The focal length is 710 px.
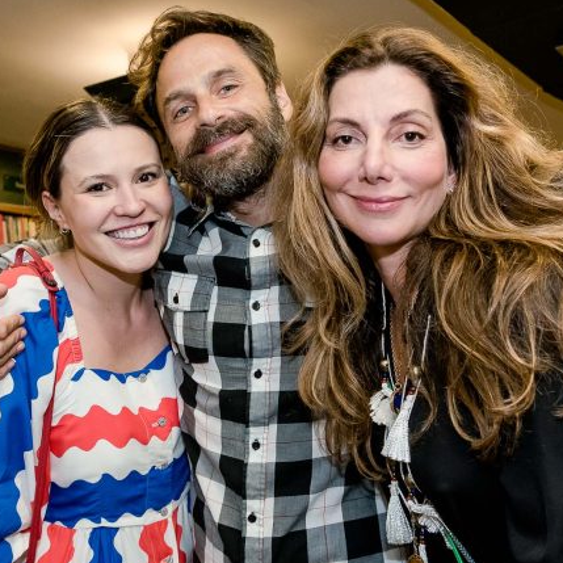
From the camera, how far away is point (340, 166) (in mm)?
1301

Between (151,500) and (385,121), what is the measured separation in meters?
0.97

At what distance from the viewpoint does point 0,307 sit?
1.41 metres

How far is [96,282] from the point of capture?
166 centimetres

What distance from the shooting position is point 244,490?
1499 millimetres

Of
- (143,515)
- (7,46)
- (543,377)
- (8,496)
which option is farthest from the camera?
(7,46)

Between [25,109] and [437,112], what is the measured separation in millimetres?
3855

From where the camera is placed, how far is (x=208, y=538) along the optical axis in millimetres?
1627

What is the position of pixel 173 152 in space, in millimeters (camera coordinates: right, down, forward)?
(-298, -357, 1927)

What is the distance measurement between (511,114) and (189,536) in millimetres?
1192

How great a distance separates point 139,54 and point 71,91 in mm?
2279

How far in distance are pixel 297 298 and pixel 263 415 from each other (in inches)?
10.2

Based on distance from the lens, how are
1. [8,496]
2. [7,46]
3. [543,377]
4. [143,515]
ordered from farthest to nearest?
[7,46] > [143,515] > [8,496] > [543,377]

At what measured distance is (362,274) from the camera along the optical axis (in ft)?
4.96

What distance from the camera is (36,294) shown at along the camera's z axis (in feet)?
4.82

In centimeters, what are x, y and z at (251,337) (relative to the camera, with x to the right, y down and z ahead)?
(-7, 12, 155)

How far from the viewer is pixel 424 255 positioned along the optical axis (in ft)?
4.33

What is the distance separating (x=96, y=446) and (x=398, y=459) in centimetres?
64

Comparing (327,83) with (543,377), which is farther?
(327,83)

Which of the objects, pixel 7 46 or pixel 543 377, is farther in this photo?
pixel 7 46

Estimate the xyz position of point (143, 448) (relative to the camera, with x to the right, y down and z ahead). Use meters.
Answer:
(-0.31, 0.37, 1.57)

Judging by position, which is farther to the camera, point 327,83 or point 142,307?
point 142,307

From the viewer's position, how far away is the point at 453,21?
3.61 m
